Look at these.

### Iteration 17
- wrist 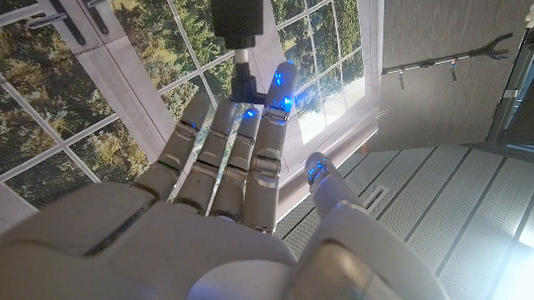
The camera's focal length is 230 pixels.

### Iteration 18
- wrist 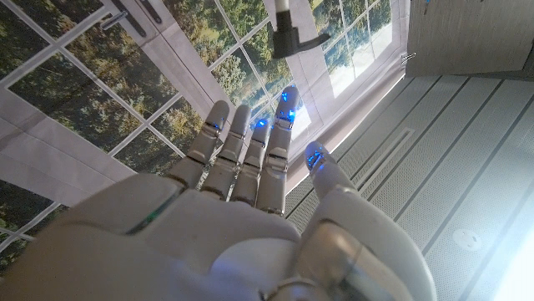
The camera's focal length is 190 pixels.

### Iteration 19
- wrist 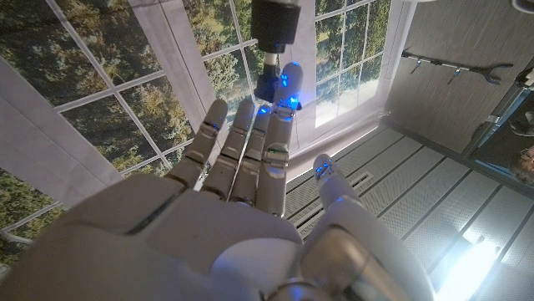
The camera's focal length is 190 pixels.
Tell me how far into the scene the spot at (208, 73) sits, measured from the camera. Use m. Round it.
0.5 m
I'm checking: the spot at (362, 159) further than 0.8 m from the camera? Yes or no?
yes
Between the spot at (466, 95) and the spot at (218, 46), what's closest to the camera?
the spot at (218, 46)
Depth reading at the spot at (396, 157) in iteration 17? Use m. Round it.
1.9 m
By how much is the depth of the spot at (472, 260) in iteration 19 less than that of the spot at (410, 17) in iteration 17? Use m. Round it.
0.5 m
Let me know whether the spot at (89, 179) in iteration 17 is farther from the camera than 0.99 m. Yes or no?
no
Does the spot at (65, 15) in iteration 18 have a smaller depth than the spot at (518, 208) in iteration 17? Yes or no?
yes
